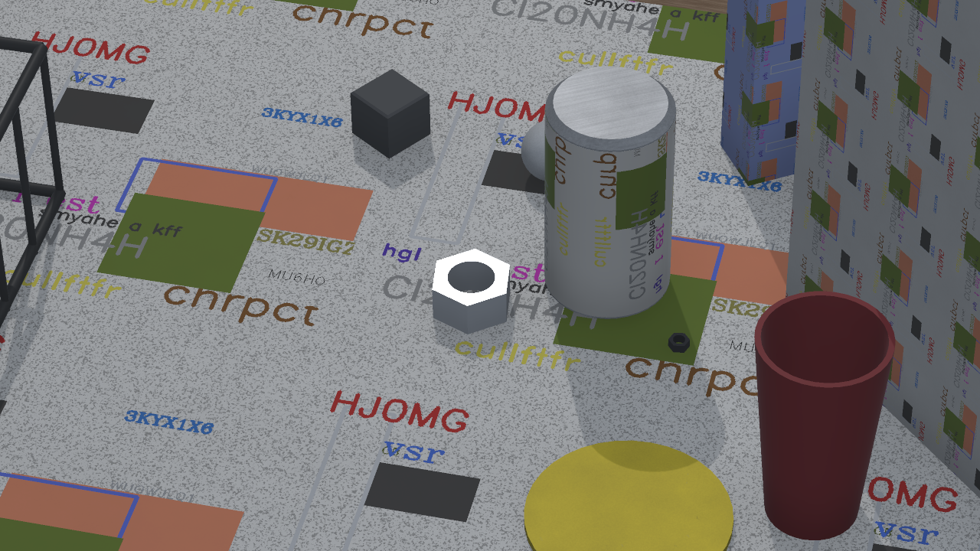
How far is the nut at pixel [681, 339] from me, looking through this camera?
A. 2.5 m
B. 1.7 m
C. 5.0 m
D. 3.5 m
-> B. 1.7 m
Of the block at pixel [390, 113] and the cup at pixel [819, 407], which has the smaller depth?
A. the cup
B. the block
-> A. the cup
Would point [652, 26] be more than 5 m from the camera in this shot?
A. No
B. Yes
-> A. No
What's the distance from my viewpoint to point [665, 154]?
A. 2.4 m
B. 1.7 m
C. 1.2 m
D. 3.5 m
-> B. 1.7 m
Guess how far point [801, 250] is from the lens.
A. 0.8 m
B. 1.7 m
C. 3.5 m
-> B. 1.7 m
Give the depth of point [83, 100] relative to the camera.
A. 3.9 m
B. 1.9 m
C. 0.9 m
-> B. 1.9 m
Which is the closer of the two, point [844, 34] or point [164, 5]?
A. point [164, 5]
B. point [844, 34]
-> B. point [844, 34]
